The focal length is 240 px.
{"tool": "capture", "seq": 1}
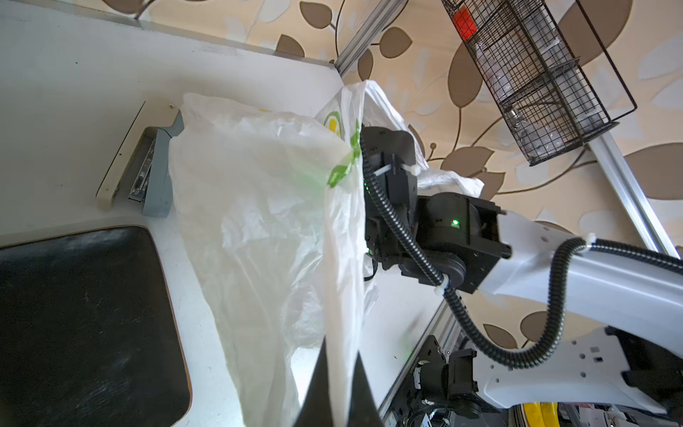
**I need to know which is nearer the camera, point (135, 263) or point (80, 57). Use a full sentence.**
Of point (135, 263) and point (80, 57), the one in front from the camera's view is point (135, 263).

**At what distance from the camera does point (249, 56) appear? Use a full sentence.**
The camera's distance to point (249, 56) comes out to 0.509 meters.

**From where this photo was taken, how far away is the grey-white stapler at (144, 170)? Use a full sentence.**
Along the camera's viewing axis, the grey-white stapler at (144, 170) is 0.288 meters out.

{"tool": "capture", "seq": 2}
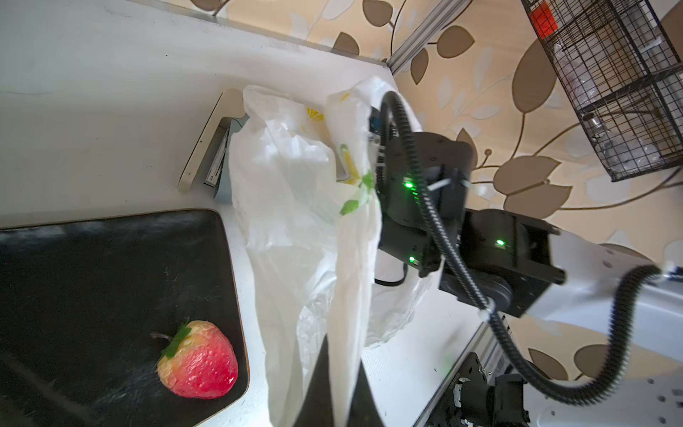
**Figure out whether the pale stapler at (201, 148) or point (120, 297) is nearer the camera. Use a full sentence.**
Comparing point (120, 297) with the pale stapler at (201, 148), the nearer to the camera is point (120, 297).

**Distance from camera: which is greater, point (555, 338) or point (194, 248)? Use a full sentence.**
From the camera's viewpoint, the farther of point (555, 338) and point (194, 248) is point (555, 338).

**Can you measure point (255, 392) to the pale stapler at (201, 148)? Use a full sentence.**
Between point (255, 392) and the pale stapler at (201, 148), the distance is 0.278 meters.

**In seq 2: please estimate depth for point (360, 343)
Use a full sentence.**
In camera coordinates, point (360, 343) has a depth of 0.079 meters.

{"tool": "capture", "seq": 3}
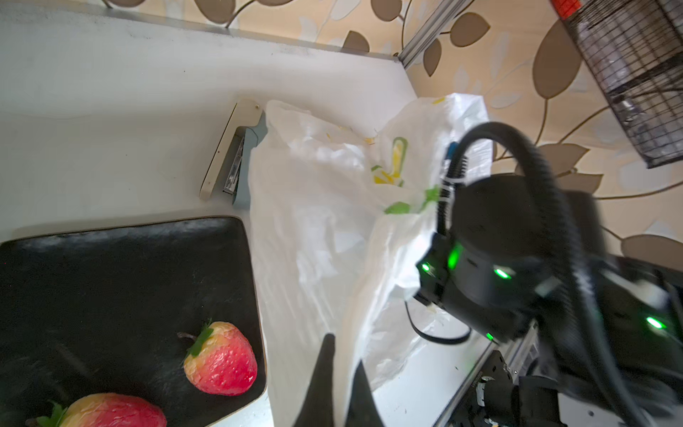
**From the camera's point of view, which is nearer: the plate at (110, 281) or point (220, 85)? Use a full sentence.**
Between the plate at (110, 281) and point (220, 85), the one more in the foreground is the plate at (110, 281).

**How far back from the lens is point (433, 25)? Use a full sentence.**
From the lens, point (433, 25) is about 0.640 meters away.

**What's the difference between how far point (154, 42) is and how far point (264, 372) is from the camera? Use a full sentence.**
Point (154, 42) is more remote from the camera than point (264, 372) by 0.071 meters.

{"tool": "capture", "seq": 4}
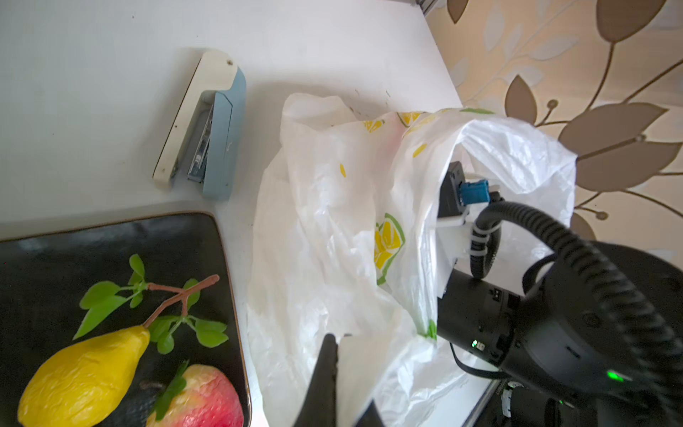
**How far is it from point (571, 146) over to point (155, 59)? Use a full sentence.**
distance from point (571, 146) to point (155, 59) is roughly 0.710 meters

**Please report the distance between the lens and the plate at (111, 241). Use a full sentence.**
The plate at (111, 241) is at a depth of 0.204 meters.

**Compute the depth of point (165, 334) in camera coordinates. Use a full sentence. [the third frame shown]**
The camera sees point (165, 334) at a depth of 0.244 meters.

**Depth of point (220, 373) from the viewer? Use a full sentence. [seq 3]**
The z-distance from the camera to point (220, 373) is 0.226 meters.

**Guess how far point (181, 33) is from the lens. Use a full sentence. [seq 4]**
The camera sees point (181, 33) at a depth of 0.290 meters.

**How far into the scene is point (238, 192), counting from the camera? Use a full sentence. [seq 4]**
The picture puts point (238, 192) at a depth of 0.277 meters.

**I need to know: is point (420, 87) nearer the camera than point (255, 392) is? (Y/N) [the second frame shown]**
N

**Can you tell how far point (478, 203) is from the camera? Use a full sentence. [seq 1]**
The picture puts point (478, 203) at a depth of 0.221 meters.

